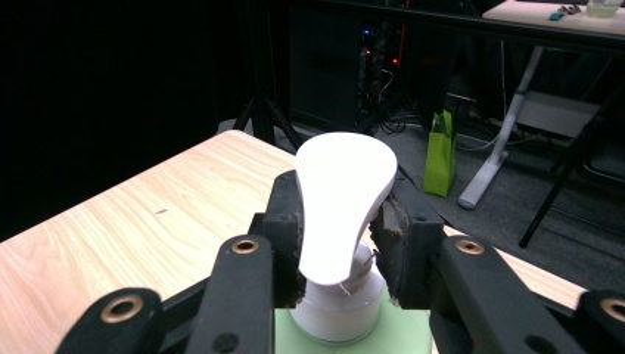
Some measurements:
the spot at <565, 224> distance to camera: 1.3 m
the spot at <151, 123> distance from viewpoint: 1.3 m
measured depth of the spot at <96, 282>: 0.4 m
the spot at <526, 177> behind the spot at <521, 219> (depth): 0.2 m
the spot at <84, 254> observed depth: 0.4 m
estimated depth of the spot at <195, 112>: 1.4 m
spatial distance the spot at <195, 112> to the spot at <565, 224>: 1.6 m
